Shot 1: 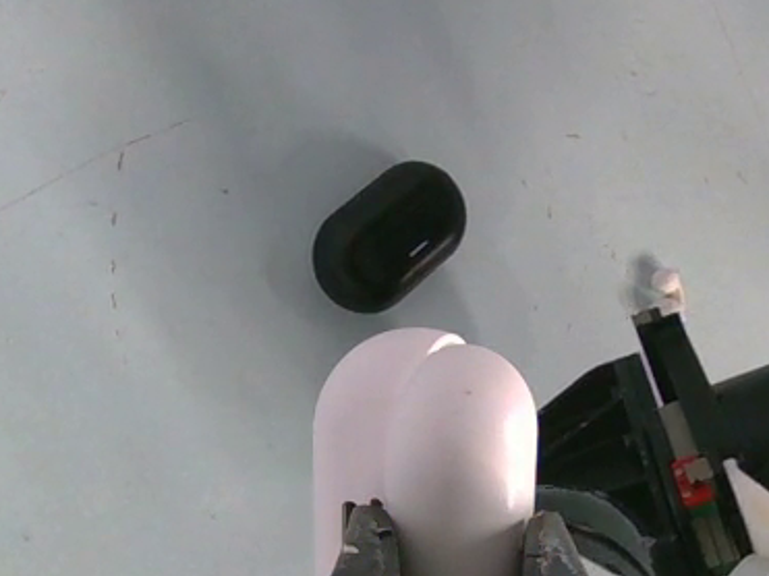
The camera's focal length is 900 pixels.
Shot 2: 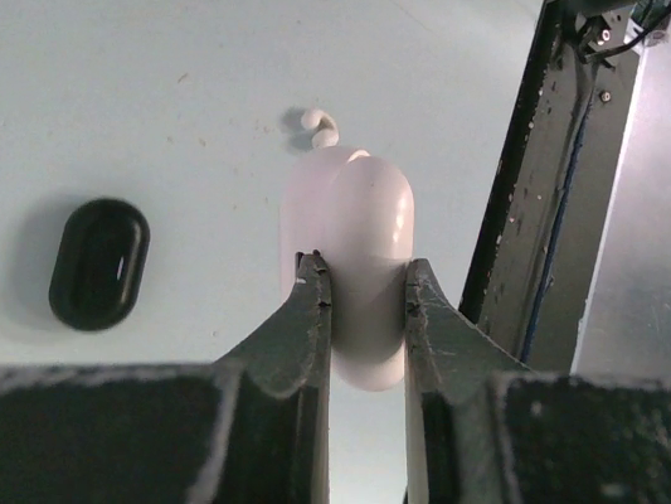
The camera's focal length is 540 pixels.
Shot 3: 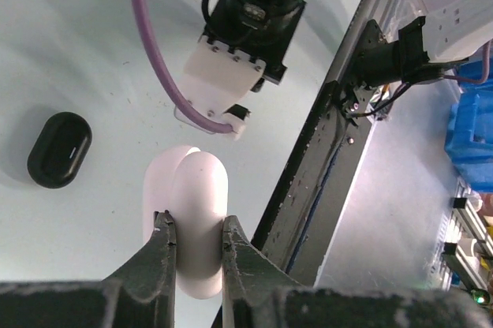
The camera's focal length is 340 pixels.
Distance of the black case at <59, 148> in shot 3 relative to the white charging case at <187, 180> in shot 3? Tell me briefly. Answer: Somewhere around 185 millimetres.
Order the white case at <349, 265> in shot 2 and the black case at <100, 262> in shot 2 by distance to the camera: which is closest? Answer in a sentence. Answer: That would be the white case.
